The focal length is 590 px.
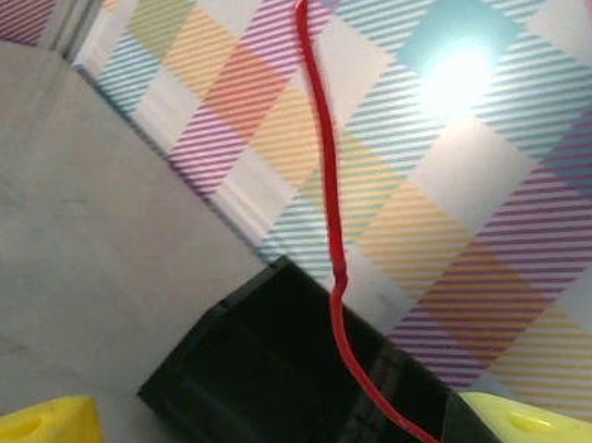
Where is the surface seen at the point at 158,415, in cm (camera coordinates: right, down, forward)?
(-8.4, 11.8, 35.7)

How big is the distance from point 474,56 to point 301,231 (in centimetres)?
25.1

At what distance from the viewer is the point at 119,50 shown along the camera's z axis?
30.94 inches

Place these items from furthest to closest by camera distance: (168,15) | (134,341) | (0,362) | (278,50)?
(168,15), (278,50), (134,341), (0,362)

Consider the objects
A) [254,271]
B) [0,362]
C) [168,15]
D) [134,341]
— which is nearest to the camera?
[0,362]

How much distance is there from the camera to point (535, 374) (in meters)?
0.540

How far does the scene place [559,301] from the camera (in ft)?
1.733

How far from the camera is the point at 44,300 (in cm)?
40.9

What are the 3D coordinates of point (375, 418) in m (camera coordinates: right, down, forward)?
(0.051, 0.127, 0.385)

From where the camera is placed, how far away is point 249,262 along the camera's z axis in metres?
0.629

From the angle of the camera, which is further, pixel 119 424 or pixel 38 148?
pixel 38 148

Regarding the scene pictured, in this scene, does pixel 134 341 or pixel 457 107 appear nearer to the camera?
pixel 134 341

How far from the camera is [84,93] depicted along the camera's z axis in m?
0.733

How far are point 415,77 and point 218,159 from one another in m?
0.255

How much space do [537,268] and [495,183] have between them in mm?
85

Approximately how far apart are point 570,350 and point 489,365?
7.1 centimetres

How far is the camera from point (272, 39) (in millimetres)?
665

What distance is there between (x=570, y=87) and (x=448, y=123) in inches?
4.23

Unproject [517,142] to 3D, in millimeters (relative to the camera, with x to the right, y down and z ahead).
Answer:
(200, -71, 540)

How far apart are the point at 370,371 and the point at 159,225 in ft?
0.860

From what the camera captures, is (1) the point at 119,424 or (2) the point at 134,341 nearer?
(1) the point at 119,424

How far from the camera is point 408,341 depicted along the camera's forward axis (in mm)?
598

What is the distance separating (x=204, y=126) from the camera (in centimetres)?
71.6
